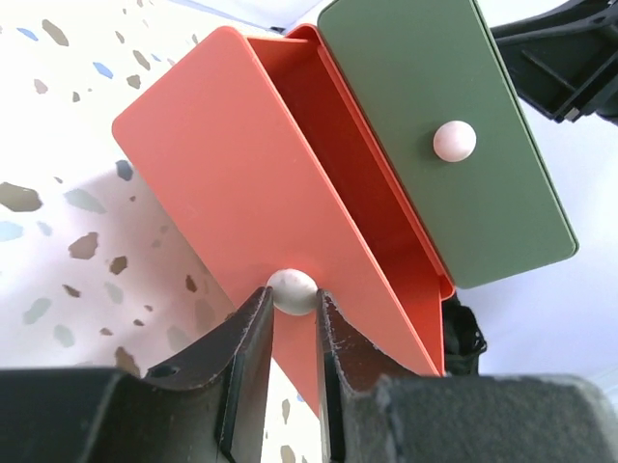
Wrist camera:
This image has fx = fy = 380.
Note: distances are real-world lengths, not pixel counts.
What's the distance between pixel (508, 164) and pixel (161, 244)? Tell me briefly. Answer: 21.7cm or so.
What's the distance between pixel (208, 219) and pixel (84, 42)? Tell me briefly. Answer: 20.8cm or so.
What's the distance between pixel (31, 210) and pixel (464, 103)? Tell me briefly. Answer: 22.9cm or so.
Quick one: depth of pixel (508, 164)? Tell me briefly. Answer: It's roughly 20.5cm from the lens.
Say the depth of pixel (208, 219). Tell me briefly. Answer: I'd say 14.9cm.
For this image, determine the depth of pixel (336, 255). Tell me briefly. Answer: The depth is 14.4cm.
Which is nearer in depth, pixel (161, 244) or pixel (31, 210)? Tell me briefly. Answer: Pixel (31, 210) is closest.
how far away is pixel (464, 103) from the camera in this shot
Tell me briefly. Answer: I'd estimate 19.9cm.
